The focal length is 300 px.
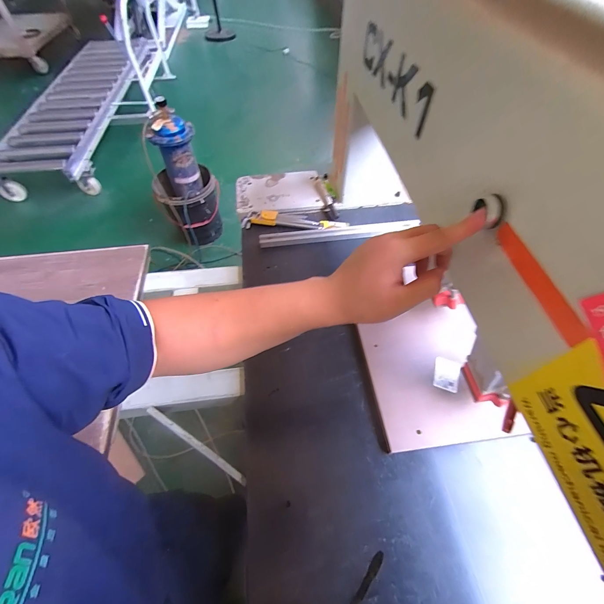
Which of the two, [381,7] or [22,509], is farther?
[381,7]

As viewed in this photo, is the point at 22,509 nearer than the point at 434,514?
Yes

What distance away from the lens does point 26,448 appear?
20.6 centimetres

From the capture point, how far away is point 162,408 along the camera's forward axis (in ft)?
1.944

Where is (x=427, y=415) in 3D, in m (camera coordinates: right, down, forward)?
(0.221, 0.199, 0.526)

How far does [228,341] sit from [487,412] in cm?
47.3

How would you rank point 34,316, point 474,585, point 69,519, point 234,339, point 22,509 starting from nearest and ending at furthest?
point 22,509, point 69,519, point 34,316, point 234,339, point 474,585

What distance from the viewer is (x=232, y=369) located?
62.0cm

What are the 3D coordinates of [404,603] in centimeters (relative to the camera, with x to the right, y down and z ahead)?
(13.8, 40.6, 40.3)

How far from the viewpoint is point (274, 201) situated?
0.855m

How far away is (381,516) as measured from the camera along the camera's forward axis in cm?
45.9

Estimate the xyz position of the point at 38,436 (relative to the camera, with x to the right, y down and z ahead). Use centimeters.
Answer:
(-19.4, 9.9, 22.1)

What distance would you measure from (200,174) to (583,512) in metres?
1.857

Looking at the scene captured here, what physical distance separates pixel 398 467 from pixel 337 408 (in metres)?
0.136

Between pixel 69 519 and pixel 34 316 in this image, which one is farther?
pixel 34 316

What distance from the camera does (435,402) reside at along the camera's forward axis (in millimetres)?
538

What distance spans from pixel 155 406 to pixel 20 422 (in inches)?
15.72

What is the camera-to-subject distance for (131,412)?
22.90 inches

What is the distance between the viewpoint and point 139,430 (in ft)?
4.046

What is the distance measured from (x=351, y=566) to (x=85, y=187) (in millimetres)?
2554

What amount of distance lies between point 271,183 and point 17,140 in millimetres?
2150

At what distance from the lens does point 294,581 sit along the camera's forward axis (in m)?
0.425

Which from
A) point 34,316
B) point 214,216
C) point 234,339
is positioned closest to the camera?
point 34,316
